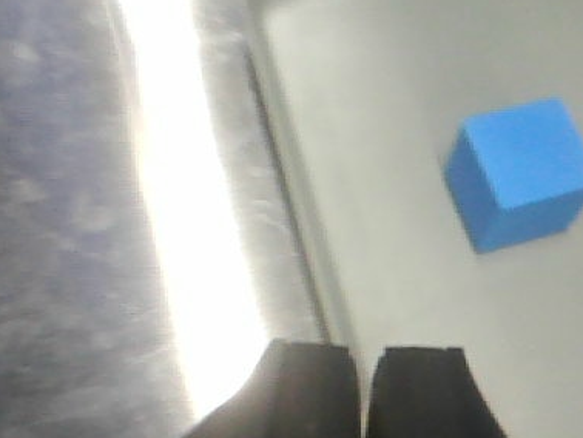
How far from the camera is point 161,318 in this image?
0.255 metres

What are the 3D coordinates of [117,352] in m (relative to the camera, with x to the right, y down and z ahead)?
(-0.055, 0.043, 0.250)

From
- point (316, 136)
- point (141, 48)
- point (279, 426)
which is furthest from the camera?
point (141, 48)

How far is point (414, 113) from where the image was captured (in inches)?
11.41

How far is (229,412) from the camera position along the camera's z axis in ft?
0.317

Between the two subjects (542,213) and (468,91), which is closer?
(542,213)

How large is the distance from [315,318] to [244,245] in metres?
0.036

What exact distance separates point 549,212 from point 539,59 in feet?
0.302

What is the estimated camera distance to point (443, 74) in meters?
0.300

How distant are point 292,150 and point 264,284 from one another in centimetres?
5.1

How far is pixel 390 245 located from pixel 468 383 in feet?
0.518

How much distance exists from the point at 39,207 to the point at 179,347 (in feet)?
0.237

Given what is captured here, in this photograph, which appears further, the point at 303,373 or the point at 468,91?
the point at 468,91

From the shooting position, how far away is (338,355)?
0.114m

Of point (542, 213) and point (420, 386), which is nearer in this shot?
point (420, 386)

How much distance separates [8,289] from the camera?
0.259 metres

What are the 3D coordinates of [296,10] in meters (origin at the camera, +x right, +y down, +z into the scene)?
(0.002, -0.086, 0.313)

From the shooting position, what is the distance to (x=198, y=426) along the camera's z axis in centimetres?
9.4

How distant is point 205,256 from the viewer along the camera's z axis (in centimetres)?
26.5

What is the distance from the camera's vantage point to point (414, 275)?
25.8cm

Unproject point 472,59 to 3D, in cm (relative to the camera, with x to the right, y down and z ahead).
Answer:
(7.4, -6.5, 30.4)

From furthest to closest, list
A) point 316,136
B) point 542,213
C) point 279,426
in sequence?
point 316,136 → point 542,213 → point 279,426
